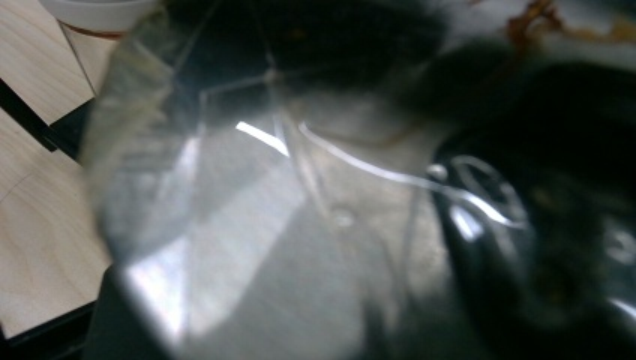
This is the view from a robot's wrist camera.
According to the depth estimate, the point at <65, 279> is 167 millimeters from the camera.
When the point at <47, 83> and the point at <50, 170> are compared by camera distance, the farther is the point at <47, 83>.
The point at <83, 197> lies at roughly 192 millimeters from the camera.
